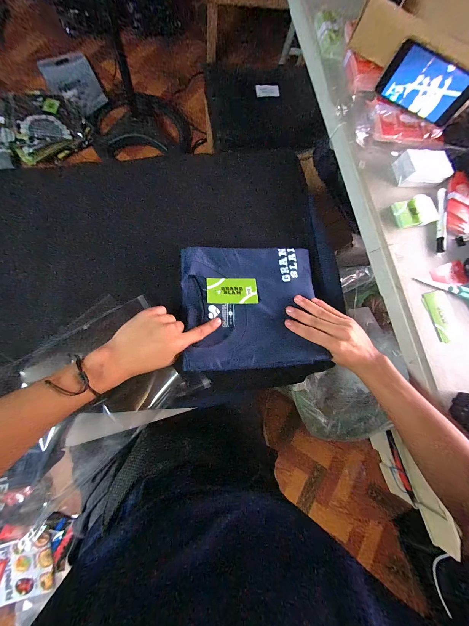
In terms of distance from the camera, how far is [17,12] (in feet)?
3.86

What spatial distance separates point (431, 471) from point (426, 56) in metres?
0.68

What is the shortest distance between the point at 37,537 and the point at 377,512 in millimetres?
1337

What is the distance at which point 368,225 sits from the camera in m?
0.45

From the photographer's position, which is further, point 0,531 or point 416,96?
point 0,531

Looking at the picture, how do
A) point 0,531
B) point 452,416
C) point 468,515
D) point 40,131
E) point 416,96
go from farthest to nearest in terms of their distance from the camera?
1. point 40,131
2. point 0,531
3. point 416,96
4. point 452,416
5. point 468,515

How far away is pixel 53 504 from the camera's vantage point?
33.87 inches

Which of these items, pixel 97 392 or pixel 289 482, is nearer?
pixel 97 392

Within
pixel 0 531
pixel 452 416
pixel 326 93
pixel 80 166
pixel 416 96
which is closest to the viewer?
pixel 452 416

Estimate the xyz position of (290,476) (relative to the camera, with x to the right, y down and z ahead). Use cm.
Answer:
(25.2, 73.1, 102.5)

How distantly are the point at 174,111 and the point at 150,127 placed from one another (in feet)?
0.50

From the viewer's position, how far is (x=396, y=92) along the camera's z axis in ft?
1.47

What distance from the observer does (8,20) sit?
1.16 meters

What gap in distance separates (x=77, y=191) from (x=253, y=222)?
0.96 m

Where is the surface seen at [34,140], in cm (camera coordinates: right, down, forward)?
(-89.1, -76.8, 101.9)

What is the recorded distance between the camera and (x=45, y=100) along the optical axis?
3.405ft

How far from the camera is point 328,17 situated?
1.603ft

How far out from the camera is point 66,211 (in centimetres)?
123.6

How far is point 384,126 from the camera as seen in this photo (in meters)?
0.46

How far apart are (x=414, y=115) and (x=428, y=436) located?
605mm

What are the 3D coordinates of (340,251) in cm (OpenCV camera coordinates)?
(38.8, -22.4, 83.7)

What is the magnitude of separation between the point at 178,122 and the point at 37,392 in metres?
1.45

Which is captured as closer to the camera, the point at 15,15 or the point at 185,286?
the point at 185,286
